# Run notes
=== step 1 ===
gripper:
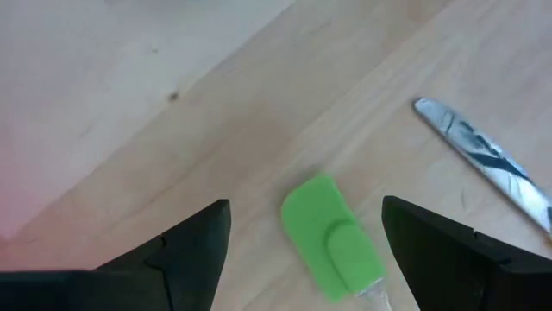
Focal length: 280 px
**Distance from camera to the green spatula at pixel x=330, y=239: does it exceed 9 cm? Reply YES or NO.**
YES

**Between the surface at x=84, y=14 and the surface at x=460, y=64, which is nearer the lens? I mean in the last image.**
Closer: the surface at x=84, y=14

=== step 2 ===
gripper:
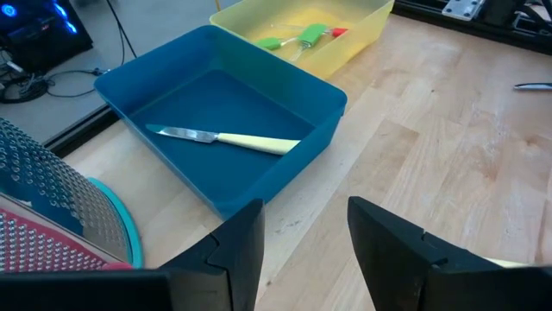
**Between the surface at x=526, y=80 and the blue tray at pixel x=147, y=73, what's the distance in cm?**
54.4 cm

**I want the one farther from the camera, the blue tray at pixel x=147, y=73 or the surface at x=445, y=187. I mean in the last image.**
That would be the blue tray at pixel x=147, y=73.

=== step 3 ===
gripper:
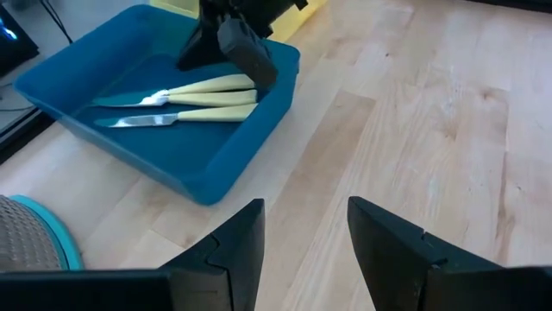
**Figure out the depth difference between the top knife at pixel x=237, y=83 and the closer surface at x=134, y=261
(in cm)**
8.9 cm more distance.

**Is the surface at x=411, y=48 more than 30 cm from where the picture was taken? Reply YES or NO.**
YES

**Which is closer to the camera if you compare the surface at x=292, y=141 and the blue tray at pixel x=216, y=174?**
The blue tray at pixel x=216, y=174 is closest.

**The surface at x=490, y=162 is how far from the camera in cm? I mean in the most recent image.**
It's 27.8 cm away.

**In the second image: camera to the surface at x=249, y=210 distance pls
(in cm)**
Roughly 9.3 cm from the viewpoint.

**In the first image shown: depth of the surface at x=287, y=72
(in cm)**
Approximately 12.5 cm.

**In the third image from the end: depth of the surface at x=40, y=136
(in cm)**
I'd estimate 11.2 cm.

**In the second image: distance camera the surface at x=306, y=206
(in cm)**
Somewhere near 29.4 cm.

